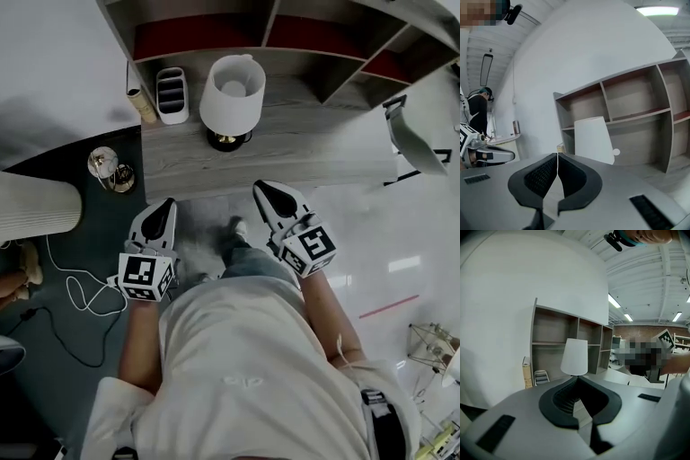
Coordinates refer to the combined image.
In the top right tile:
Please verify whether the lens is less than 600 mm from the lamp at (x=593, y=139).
Yes

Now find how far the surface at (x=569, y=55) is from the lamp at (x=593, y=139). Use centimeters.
That's roughly 72.7 cm.

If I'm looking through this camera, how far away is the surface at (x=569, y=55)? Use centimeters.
Looks like 59.8 cm.

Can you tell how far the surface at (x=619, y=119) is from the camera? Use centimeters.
Roughly 38.3 cm from the viewpoint.

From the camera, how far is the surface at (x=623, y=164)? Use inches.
Approximately 18.3 in.

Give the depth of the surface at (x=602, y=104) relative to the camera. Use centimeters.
The surface at (x=602, y=104) sits about 52.1 cm away.

